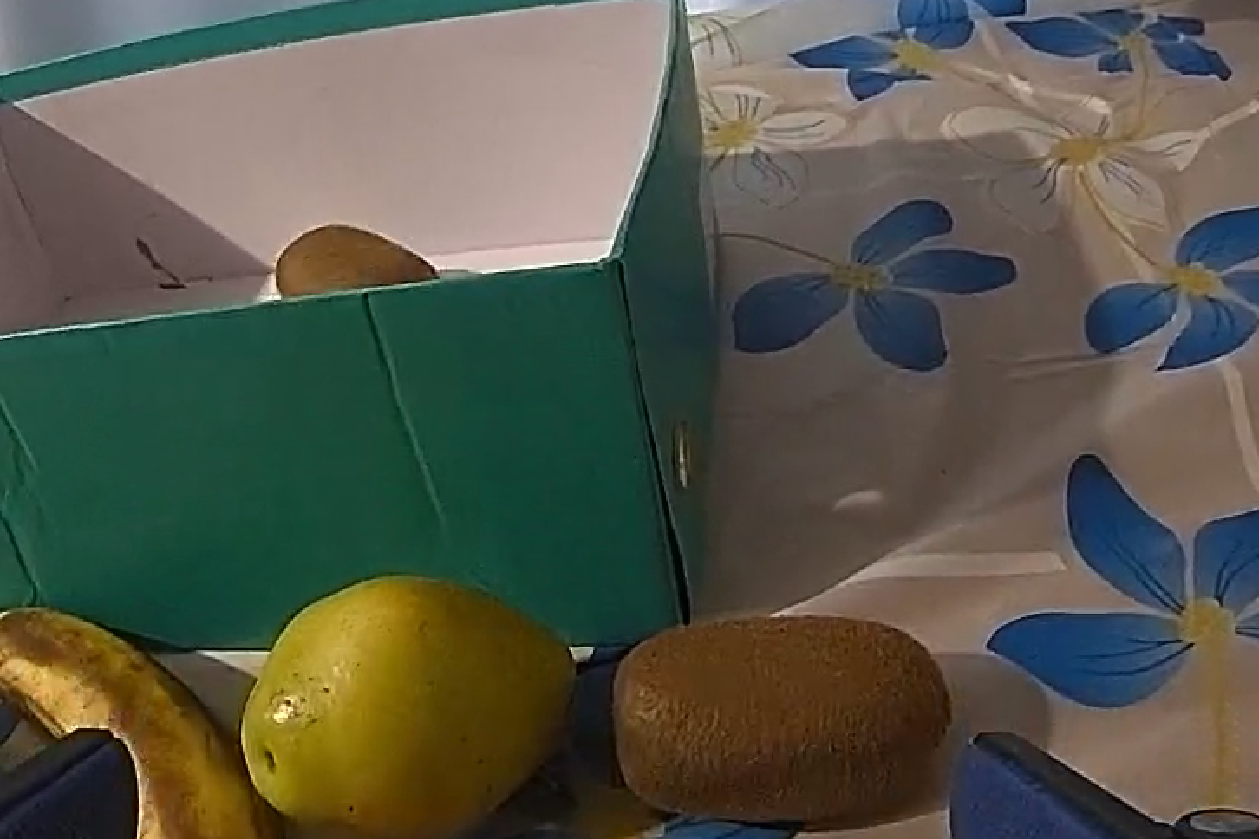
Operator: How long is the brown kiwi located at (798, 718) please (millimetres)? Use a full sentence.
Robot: The longest visible dimension of the brown kiwi located at (798, 718) is 71 mm.
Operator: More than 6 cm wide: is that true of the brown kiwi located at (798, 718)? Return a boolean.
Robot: false
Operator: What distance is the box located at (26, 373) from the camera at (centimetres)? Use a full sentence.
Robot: The range from the camera to the box located at (26, 373) is 29 cm.
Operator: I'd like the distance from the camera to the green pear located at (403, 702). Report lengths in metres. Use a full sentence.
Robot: The estimated depth of the green pear located at (403, 702) from the camera is 0.25 m.
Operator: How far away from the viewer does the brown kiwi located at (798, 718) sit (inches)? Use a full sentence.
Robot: In camera coordinates, the brown kiwi located at (798, 718) has a depth of 10 in.
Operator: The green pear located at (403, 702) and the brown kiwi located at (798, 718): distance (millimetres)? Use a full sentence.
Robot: From the green pear located at (403, 702) to the brown kiwi located at (798, 718) it is 79 mm.
